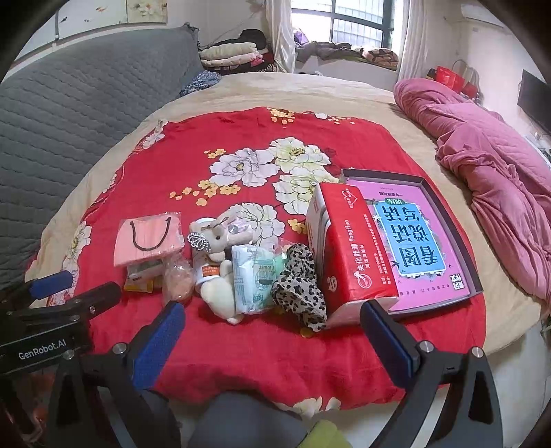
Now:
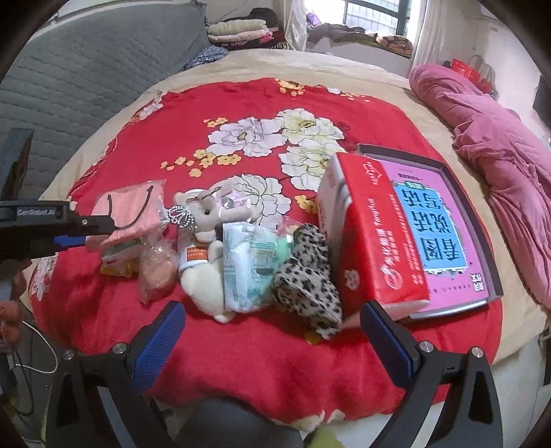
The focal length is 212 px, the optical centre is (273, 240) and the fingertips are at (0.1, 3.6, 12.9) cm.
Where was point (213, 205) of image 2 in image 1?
[222, 231]
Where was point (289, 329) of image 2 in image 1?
[286, 326]
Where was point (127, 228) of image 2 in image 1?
[153, 249]
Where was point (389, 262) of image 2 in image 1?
[360, 268]
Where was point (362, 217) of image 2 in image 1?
[339, 236]
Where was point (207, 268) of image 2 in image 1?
[220, 281]
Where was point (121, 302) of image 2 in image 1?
[144, 314]
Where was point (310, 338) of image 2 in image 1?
[304, 333]
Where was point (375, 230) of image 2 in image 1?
[350, 245]
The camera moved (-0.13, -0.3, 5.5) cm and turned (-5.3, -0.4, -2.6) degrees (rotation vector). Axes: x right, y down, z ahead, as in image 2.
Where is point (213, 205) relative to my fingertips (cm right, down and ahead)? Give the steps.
Same point in image 1: (222, 231)
Lens distortion: too large to triangulate
Depth ≈ 20.0 cm
Right of the camera ≈ -5.9 cm
Down from the camera ≈ -3.5 cm
Offset = (right, down, depth) - fingertips = (-5.9, -3.5, 20.0) - (0.1, 3.6, 12.9) = (-6.0, -7.1, 7.1) cm
Is that point where the fingertips would close? no
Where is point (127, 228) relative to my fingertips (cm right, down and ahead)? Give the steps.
Same point in image 1: (153, 249)
Lens distortion: too large to triangulate
Depth ≈ 17.2 cm
Right of the camera ≈ -14.3 cm
Down from the camera ≈ -1.2 cm
Offset = (right, down, depth) - fingertips = (-14.3, -1.2, 17.2) - (0.1, 3.6, 12.9) = (-14.4, -4.8, 4.3) cm
Is that point where the fingertips would close? no
